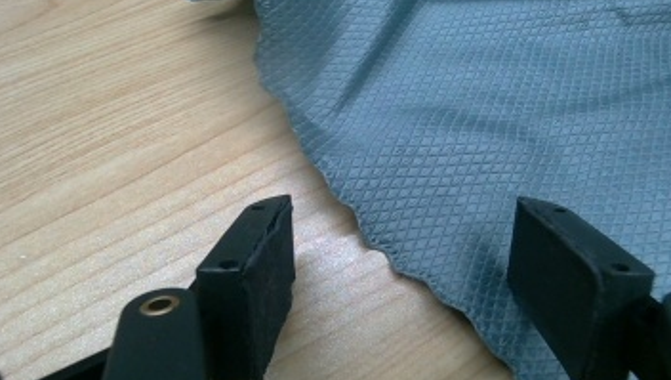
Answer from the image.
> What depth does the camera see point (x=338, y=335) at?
9.9 cm
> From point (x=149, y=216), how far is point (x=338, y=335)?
6.4 cm
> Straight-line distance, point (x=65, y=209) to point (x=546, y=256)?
12.7 cm
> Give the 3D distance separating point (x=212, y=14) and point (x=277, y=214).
11.7 cm
